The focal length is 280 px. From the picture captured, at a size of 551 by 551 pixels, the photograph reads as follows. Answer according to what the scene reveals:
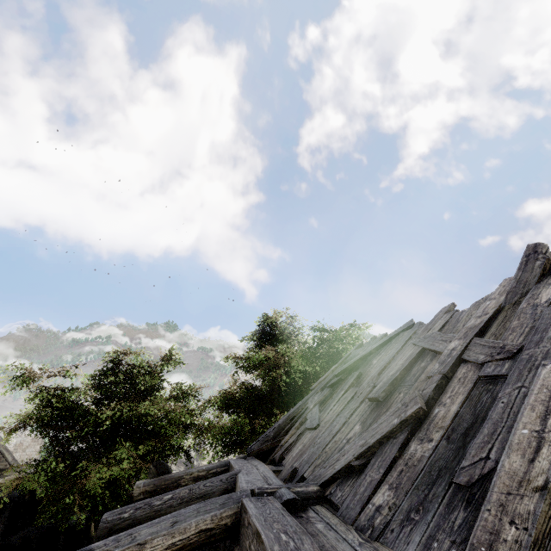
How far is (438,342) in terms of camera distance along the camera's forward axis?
14.9ft

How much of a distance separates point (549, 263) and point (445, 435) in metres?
3.00

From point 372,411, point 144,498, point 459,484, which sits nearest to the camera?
point 459,484

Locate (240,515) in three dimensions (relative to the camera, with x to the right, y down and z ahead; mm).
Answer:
(-406, 2791, 3207)

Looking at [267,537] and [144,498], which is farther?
[144,498]

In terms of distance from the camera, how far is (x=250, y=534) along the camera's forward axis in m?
2.63

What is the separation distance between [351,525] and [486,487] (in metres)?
1.39

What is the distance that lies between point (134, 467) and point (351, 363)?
31.4 ft

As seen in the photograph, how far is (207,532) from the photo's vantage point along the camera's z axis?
320 cm

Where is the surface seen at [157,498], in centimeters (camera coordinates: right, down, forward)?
(-215, 408, 505)

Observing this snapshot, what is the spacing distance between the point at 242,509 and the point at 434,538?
6.77 feet

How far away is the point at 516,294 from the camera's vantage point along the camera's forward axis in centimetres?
402

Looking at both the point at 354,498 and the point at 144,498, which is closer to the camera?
the point at 354,498

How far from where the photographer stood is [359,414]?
479 cm

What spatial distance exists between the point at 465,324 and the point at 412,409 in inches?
83.6

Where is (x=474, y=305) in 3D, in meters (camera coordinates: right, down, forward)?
(3.51, 0.52, 4.86)

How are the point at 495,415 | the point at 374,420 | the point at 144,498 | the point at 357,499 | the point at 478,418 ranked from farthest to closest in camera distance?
the point at 144,498, the point at 374,420, the point at 357,499, the point at 478,418, the point at 495,415

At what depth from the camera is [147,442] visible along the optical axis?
11.6 meters

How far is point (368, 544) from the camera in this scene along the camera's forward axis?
2320 mm

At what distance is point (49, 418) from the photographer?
536 inches

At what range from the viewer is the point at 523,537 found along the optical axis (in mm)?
1568

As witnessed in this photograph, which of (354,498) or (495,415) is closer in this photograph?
(495,415)

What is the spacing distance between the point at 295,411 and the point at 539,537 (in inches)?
281
